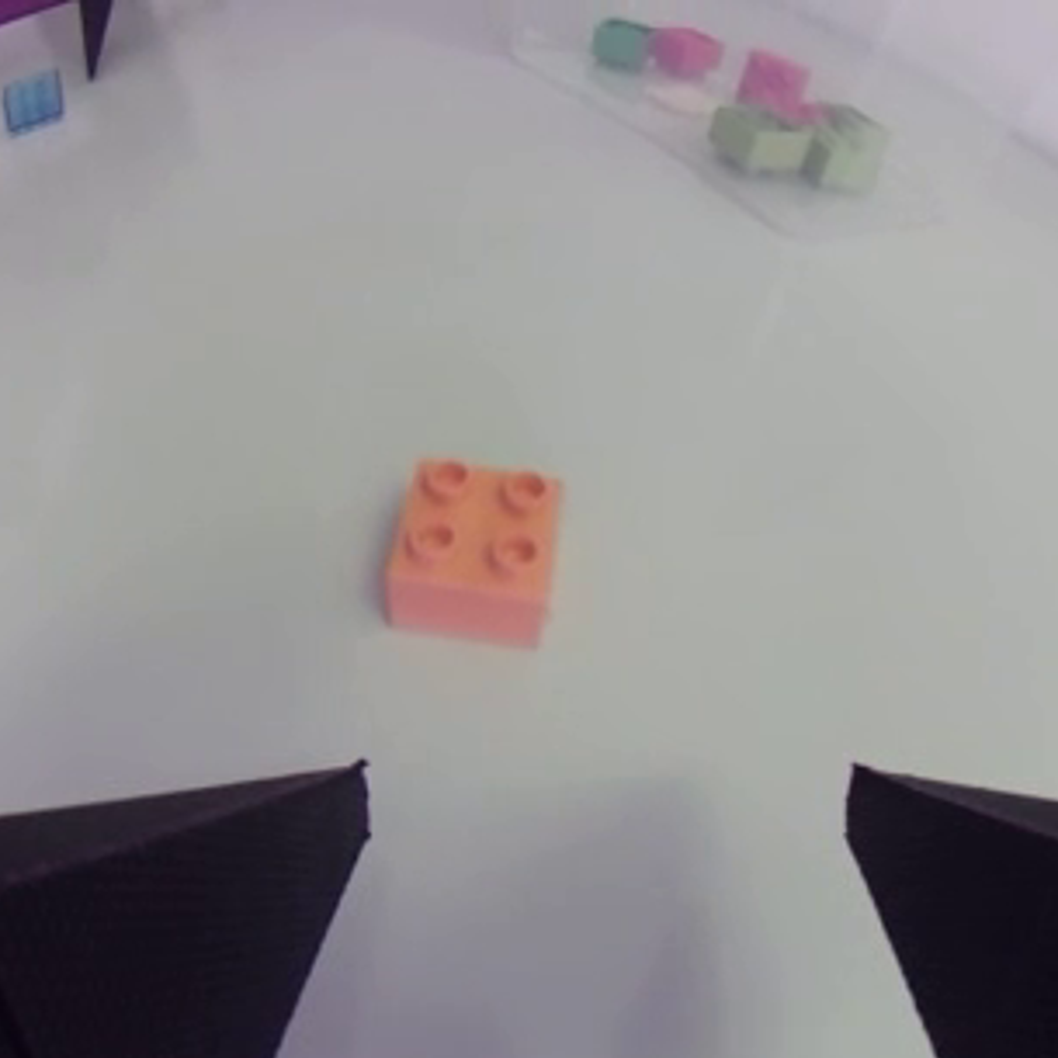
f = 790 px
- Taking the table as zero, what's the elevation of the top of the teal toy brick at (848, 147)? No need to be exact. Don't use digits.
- fifty-eight millimetres
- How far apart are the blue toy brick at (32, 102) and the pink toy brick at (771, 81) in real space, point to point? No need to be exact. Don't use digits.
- three hundred fifty-six millimetres
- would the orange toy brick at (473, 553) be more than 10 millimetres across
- yes
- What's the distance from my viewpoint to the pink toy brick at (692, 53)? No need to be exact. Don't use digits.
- two hundred seventy-six millimetres
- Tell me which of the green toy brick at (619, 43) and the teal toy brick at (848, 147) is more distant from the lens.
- the green toy brick
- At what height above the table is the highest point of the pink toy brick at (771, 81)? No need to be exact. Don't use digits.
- sixty-seven millimetres
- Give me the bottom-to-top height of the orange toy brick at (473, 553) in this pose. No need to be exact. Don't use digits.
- twenty-three millimetres
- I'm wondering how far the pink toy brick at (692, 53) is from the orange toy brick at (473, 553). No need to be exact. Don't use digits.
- two hundred fifty-seven millimetres
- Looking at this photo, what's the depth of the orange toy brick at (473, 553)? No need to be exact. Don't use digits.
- one hundred fifty millimetres
